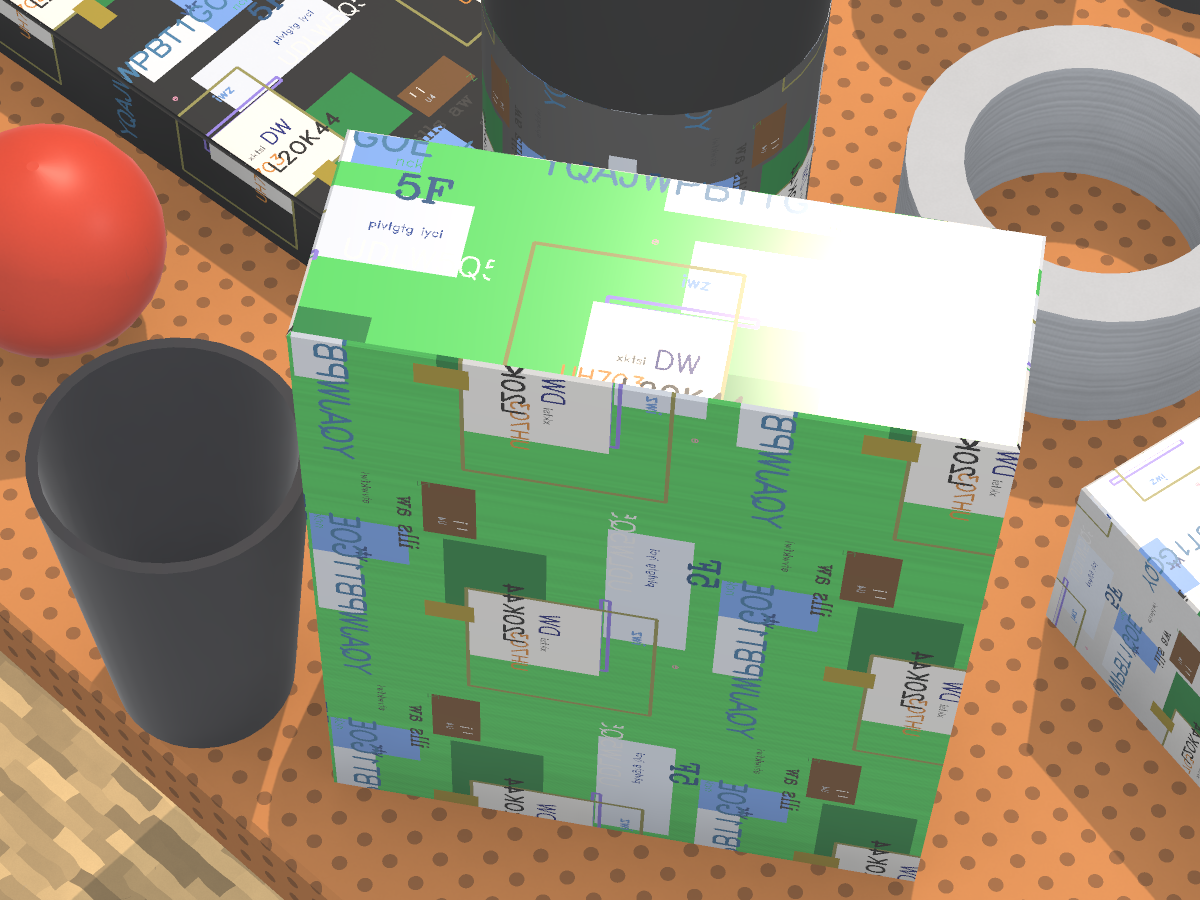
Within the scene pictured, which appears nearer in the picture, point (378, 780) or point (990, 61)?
point (378, 780)

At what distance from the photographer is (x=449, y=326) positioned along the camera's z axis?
639 millimetres

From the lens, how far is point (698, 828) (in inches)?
31.01

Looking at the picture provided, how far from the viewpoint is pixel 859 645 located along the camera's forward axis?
69.9 cm

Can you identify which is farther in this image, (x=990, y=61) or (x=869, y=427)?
(x=990, y=61)

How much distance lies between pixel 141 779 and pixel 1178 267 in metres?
1.100

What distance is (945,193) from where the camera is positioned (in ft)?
2.820

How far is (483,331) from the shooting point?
2.094ft

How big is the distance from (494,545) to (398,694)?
0.266 ft

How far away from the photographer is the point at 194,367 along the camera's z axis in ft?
2.488

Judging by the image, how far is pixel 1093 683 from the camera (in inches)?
32.53

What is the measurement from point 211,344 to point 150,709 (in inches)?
4.09

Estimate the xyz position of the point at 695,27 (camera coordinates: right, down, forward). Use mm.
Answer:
(22, -99, 709)

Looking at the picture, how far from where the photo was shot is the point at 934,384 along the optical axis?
2.077ft

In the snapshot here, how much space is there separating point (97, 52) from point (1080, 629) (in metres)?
0.338

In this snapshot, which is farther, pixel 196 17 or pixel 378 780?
pixel 196 17

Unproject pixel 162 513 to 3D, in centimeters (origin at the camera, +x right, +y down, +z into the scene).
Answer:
(-11.6, 1.7, 80.0)
